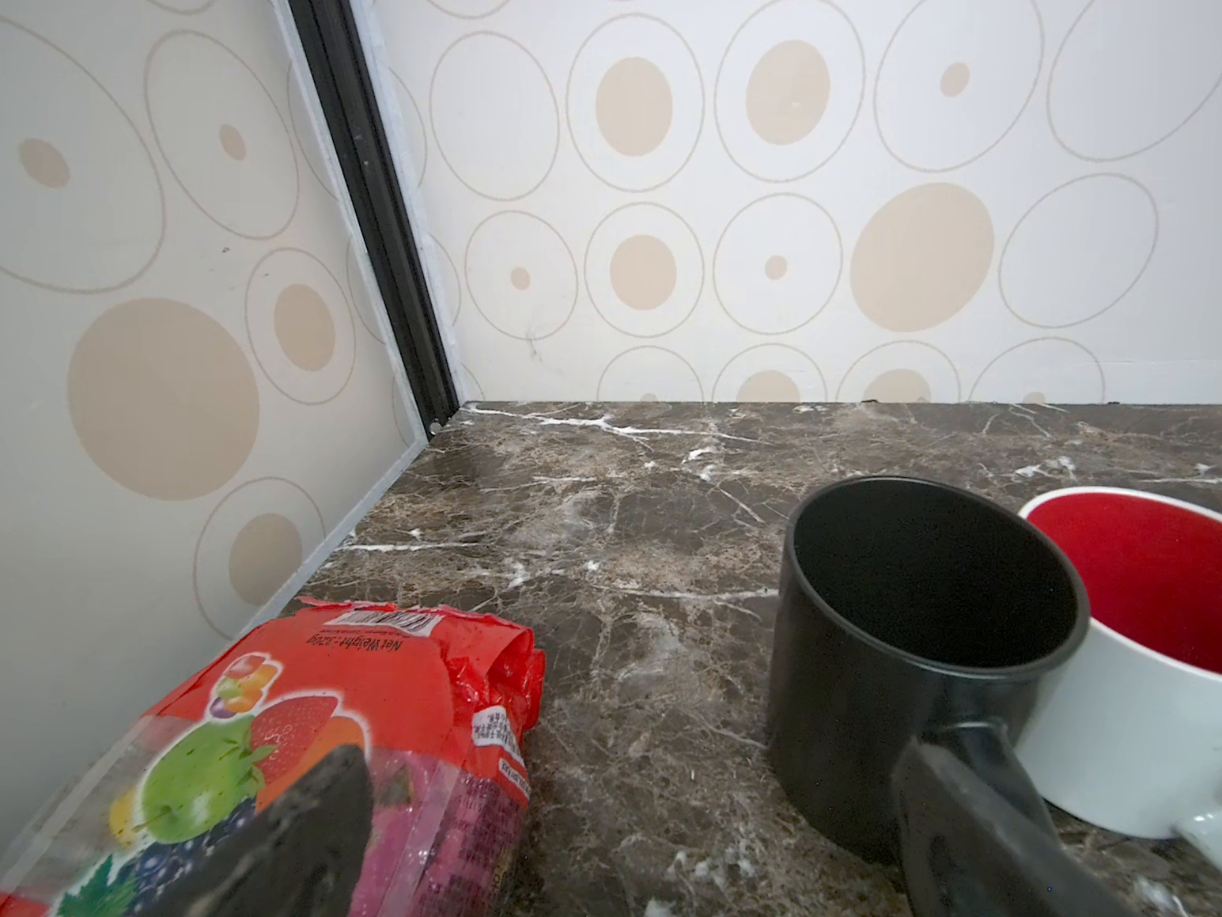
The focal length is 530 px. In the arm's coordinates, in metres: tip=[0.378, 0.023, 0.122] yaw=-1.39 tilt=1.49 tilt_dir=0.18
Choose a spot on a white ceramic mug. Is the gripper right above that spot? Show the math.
White ceramic mug: pixel (1167, 740)
Going straight down, the gripper lands: below the picture
Gap right in the picture ≈ 0.152 m
Gap up in the picture ≈ 0.038 m
Picture right, in the arm's axes = (cos(yaw), sin(yaw)) = (cos(-1.39), sin(-1.39)) = (0.180, -0.984)
Picture up, in the arm's axes = (-sin(yaw), cos(yaw)) = (0.984, 0.180)
Move = gap right · picture right + gap up · picture up = 0.152 · (0.180, -0.984) + 0.038 · (0.984, 0.180) = (0.065, -0.143) m
New position = tip + move = (0.378, 0.023) + (0.065, -0.143) = (0.443, -0.120) m
Length of the move = √(0.065² + (-0.143)²) = 0.157 m
Lined up (within 0.02 m)? 0.157 ≥ 0.02, so no
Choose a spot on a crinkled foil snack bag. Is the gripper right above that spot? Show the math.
Crinkled foil snack bag: pixel (378, 699)
Going straight down, the gripper lands: below the picture
Gap right in the picture ≈ -0.091 m
Gap up in the picture ≈ 0.065 m
Picture right, in the arm's axes = (cos(yaw), sin(yaw)) = (cos(-1.39), sin(-1.39)) = (0.180, -0.984)
Picture up, in the arm's axes = (-sin(yaw), cos(yaw)) = (0.984, 0.180)
Move = gap right · picture right + gap up · picture up = -0.091 · (0.180, -0.984) + 0.065 · (0.984, 0.180) = (0.048, 0.101) m
New position = tip + move = (0.378, 0.023) + (0.048, 0.101) = (0.426, 0.124) m
Length of the move = √(0.048² + 0.101²) = 0.112 m
Lined up (within 0.02 m)? 0.112 ≥ 0.02, so no
